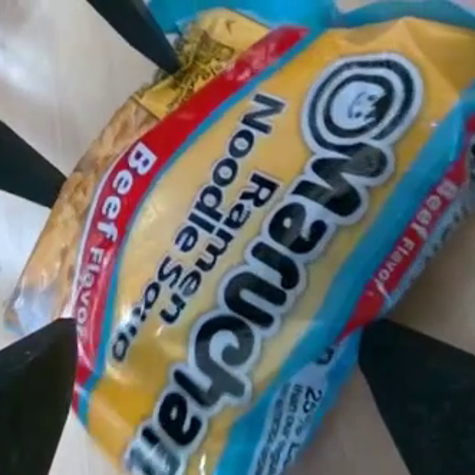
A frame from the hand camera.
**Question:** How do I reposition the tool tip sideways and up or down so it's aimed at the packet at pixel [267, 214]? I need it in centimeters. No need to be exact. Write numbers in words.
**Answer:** Right by one centimetre, up by three centimetres

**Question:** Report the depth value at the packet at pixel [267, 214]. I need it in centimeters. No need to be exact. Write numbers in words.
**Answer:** Nine centimetres

